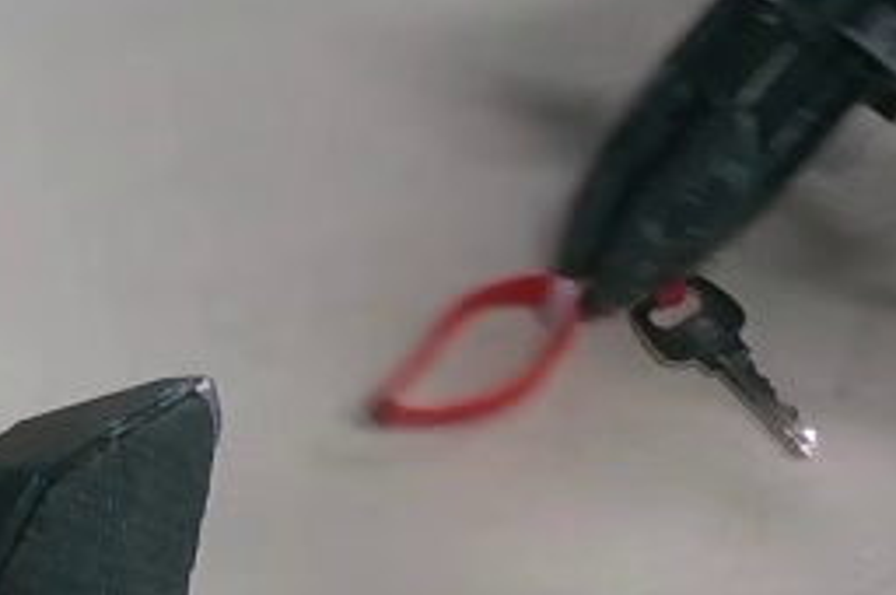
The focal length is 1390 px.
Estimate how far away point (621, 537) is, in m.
0.278
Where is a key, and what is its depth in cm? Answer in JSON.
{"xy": [701, 334], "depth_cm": 29.6}
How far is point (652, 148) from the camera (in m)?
0.288
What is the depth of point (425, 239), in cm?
32.2
